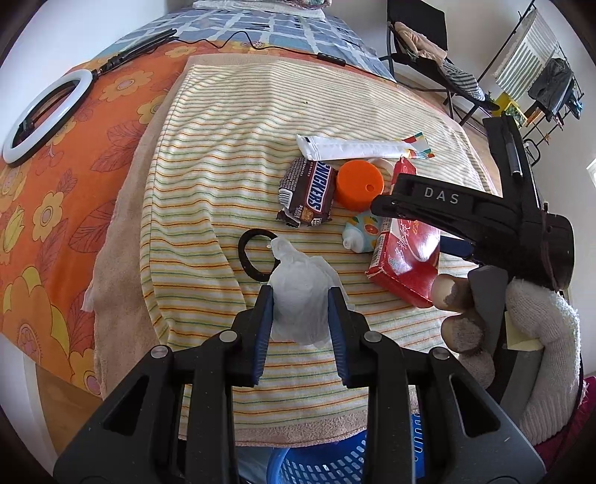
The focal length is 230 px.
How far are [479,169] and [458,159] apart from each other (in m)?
0.100

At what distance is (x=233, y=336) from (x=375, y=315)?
14.1 cm

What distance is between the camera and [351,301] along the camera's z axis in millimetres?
178

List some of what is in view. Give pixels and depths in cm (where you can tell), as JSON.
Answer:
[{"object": "black ring", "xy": [246, 262]}, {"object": "crumpled white tissue", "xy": [300, 294], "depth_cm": 11.0}, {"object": "small printed pouch", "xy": [360, 233], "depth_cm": 18.6}, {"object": "striped towel", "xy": [209, 179], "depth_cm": 18.8}, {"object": "long white sachet", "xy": [358, 149], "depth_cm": 22.8}, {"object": "orange cap", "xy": [360, 184], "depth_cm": 19.7}]

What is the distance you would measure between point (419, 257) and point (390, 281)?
39 mm

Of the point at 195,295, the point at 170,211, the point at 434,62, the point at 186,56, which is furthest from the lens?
the point at 434,62

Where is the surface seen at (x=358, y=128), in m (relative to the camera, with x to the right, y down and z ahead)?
(0.079, -0.141, 0.276)

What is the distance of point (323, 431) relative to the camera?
133 millimetres

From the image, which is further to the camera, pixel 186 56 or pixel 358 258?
pixel 186 56

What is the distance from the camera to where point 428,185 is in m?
0.127

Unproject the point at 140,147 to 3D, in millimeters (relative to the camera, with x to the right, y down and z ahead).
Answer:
(-169, -93, 189)

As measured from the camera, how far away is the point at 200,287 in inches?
5.80

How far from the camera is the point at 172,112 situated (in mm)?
213

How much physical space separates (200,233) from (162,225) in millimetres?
36

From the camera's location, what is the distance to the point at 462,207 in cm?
10.6

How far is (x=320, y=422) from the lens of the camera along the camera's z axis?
0.134 metres

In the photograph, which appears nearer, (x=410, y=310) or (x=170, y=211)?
(x=170, y=211)

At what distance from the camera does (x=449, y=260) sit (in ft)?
0.752
